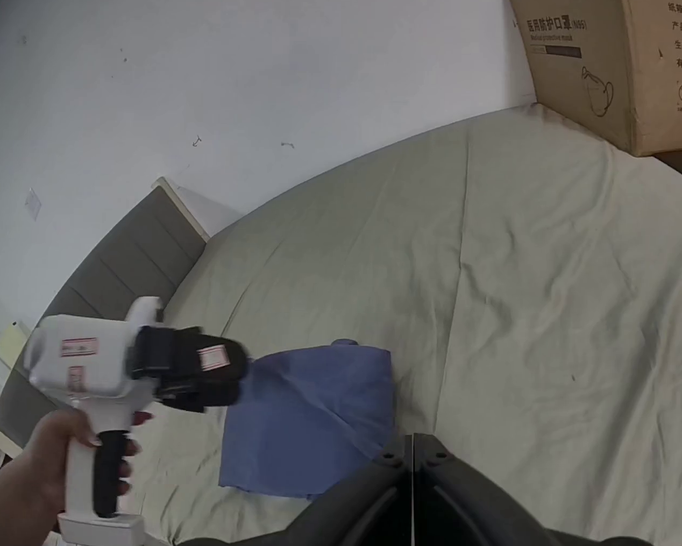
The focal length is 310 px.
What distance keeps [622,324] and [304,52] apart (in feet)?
3.804

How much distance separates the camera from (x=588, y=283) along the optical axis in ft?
0.909

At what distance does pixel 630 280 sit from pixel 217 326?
2.489ft

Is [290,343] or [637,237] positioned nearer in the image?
[637,237]

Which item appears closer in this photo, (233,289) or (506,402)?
(506,402)

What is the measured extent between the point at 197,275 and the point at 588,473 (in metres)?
1.191

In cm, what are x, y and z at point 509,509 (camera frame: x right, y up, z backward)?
(3.6, -5.5, -4.8)

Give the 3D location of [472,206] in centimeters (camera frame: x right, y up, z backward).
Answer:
(23.1, 12.6, -50.9)

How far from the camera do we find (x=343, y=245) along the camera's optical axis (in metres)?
0.625

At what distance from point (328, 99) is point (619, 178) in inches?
37.23

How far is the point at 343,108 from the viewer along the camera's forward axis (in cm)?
102.5

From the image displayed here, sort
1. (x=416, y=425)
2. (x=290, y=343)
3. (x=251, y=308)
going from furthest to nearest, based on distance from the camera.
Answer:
(x=251, y=308), (x=290, y=343), (x=416, y=425)

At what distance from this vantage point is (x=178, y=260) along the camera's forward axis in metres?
1.206

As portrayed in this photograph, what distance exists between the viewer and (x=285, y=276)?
65.5 cm

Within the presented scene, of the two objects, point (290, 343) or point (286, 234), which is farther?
point (286, 234)

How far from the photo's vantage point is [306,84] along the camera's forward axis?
981 millimetres

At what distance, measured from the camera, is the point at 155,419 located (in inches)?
21.77

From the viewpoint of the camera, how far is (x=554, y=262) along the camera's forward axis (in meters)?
0.326

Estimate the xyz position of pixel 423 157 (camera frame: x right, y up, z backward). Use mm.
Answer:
(217, 328, -803)

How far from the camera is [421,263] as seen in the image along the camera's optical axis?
45.7 centimetres

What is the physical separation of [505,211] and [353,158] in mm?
786

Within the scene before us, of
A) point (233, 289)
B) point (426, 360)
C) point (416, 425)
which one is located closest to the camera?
point (416, 425)

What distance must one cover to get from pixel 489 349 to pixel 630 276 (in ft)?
0.675
